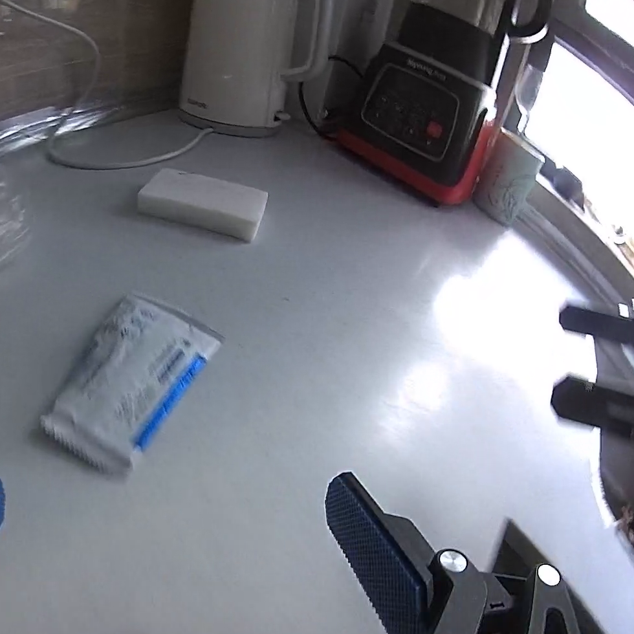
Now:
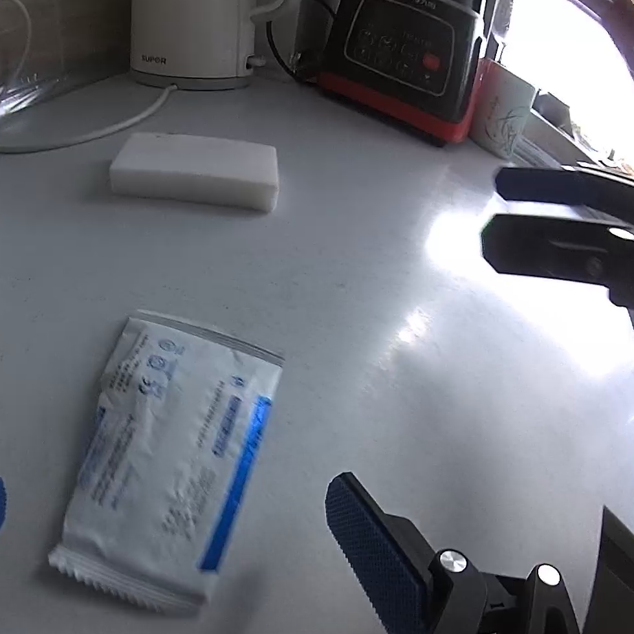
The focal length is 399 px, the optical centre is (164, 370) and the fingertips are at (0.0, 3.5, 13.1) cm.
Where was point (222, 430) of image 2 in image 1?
[166, 367]
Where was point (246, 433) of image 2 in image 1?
[182, 372]
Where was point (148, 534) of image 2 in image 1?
[105, 416]
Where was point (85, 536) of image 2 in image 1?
[67, 410]
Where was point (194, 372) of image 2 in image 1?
[158, 331]
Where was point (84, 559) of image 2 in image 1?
[62, 423]
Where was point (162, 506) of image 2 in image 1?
[117, 402]
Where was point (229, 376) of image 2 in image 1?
[181, 338]
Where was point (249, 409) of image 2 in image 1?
[188, 359]
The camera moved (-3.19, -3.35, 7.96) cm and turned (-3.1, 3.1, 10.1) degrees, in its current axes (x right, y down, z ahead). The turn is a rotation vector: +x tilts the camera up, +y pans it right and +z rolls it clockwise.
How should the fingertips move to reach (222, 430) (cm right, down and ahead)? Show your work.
In image 1: (166, 367)
Lens distortion: small
Without the rotation = (166, 367) rotated by (3.1, -3.1, -10.1) degrees = (142, 347)
Shift in y = 347 - 430 = -83 px
Pixels from centre = 347 - 370 = -23 px
Depth = (focal length · move down - pixels from centre · move ahead) / shift = (399 · (-3.35) - (-23) · 7.96) / (-83) = (-1336.65 - (-183.08)) / (-83) = -1153.57 / (-83) = 13.9 cm
Right of the camera = (x - centre x) · depth / focal length = (222 - 164) · 13.9 / 399 = 2.0 cm
Down from the camera = (y - centre y) · depth / focal length = (430 - 370) · 13.9 / 399 = 2.1 cm
From the fingertips = (right, down, depth) - fingertips = (2.0, 2.1, 13.9) - (0.0, 3.5, 13.1) = (2.0, -1.4, 0.8) cm
Between the fingers? maybe
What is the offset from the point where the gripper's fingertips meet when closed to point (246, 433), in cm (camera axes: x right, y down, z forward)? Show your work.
In image 1: (182, 372)
Lens distortion: small
Without the rotation = (182, 372) rotated by (3.1, -3.1, -10.1) degrees = (159, 349)
Shift in x = 159 - 246 = -87 px
Pixels from centre = 159 - 164 = -5 px
Depth = (focal length · move right - pixels from centre · move ahead) / shift = (399 · (-3.19) - (-5) · 7.96) / (-87) = (-1272.81 - (-39.8)) / (-87) = -1233.01 / (-87) = 14.2 cm
Right of the camera = (x - centre x) · depth / focal length = (246 - 164) · 14.2 / 399 = 2.9 cm
Down from the camera = (y - centre y) · depth / focal length = (433 - 370) · 14.2 / 399 = 2.2 cm
From the fingertips = (right, down, depth) - fingertips = (2.9, 2.2, 14.2) - (0.0, 3.5, 13.1) = (2.9, -1.3, 1.1) cm
Between the fingers? maybe
